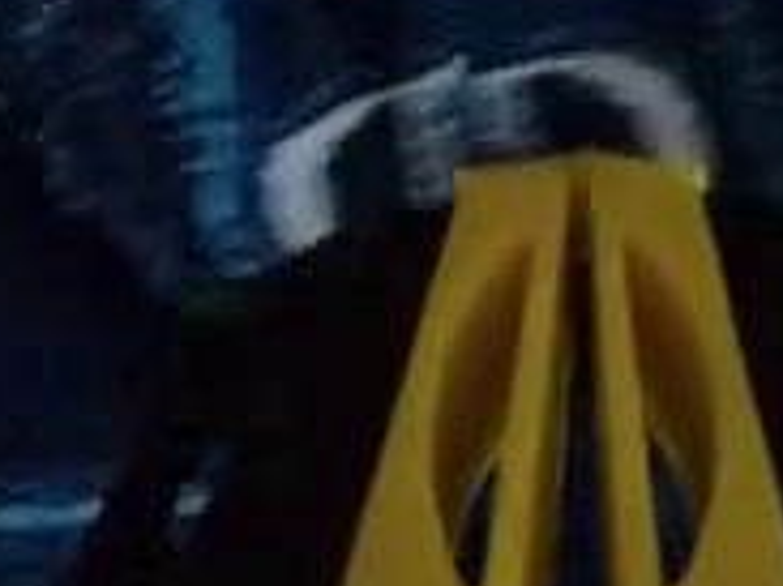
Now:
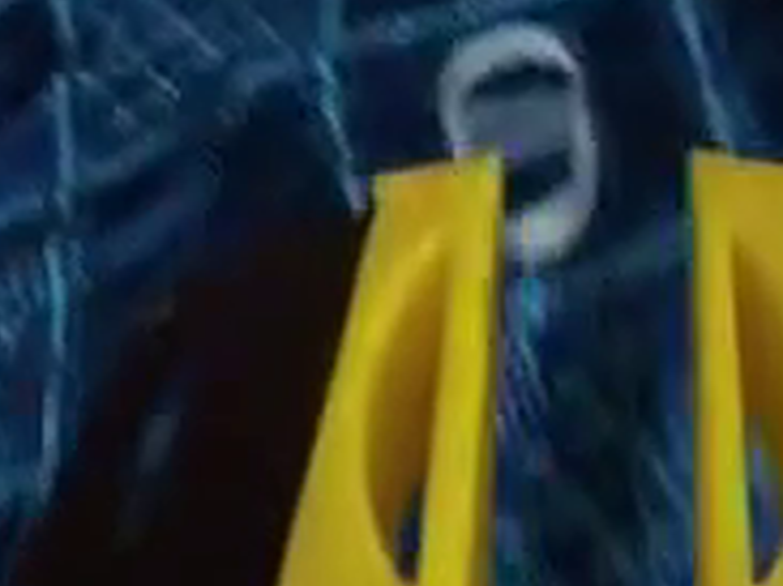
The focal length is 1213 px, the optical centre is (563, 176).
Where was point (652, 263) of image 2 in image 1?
out of view
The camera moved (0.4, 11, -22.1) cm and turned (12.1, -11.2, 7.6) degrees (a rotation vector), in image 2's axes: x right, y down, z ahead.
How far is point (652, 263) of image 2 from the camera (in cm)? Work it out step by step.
Match in image 1: out of view, so can't triangulate
Estimated depth ~ 33.9 cm
